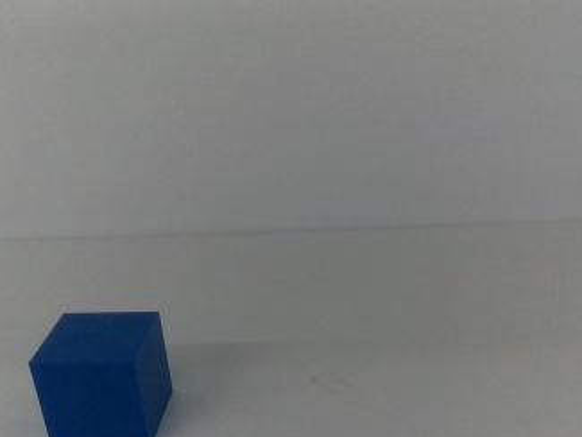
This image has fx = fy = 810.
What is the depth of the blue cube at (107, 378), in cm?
41.7
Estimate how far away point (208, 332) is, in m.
0.51
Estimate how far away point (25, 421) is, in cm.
43.4
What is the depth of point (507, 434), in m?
0.41
